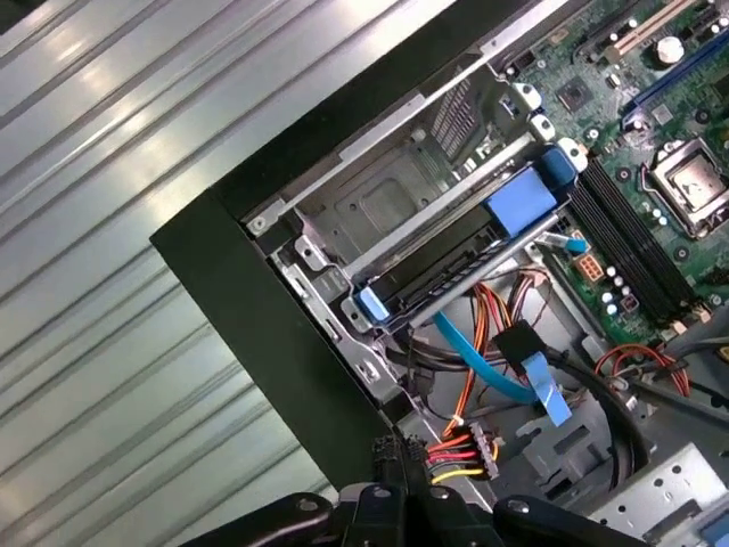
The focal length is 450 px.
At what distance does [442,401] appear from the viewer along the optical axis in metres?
0.36

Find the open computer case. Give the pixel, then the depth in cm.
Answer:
(252,309), 19.5 cm

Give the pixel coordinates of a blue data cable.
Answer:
(482,368)

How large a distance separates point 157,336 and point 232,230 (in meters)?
0.23

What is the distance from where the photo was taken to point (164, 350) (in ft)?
1.23

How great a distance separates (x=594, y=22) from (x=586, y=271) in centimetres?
19.4

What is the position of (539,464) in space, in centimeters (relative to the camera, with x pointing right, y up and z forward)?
(12.0, -12.7, 30.7)

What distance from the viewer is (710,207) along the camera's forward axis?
34.1 cm

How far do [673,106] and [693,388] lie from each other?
0.728 feet

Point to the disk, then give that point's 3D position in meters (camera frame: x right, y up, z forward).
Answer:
(450, 266), at (0.041, 0.006, 0.213)

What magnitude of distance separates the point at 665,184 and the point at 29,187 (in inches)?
20.20

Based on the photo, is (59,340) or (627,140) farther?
(59,340)

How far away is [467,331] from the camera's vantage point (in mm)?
358

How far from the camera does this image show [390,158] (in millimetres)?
365

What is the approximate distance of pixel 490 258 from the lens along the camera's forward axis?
0.22 m

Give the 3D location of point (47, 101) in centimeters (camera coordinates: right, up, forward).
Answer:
(-26.6, 14.8, 37.3)

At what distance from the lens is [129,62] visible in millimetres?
373

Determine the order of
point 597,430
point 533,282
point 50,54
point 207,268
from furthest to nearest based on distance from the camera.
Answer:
1. point 50,54
2. point 533,282
3. point 597,430
4. point 207,268

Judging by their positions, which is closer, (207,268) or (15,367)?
(207,268)

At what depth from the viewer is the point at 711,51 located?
0.34 m
